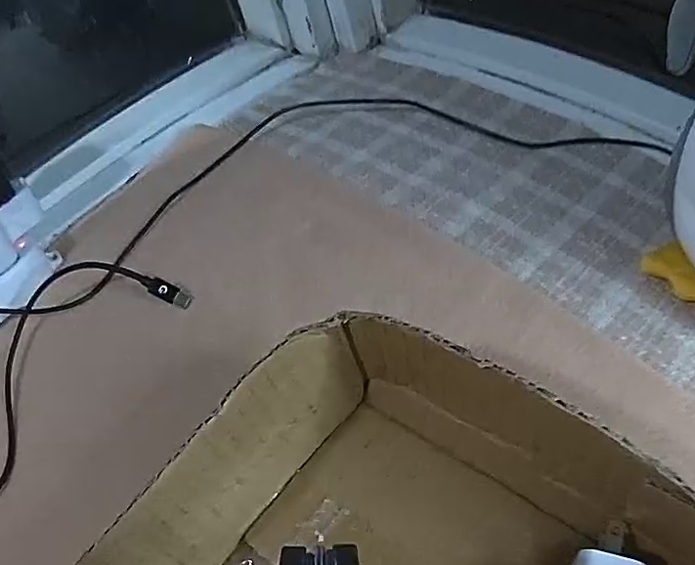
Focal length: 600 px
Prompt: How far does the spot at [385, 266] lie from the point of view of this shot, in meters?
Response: approx. 0.324 meters

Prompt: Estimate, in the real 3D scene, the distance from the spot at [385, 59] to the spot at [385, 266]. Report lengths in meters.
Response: approx. 0.255 meters

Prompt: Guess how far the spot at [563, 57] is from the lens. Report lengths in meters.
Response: approx. 0.414 meters

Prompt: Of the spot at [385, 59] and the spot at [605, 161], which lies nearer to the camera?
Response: the spot at [605, 161]

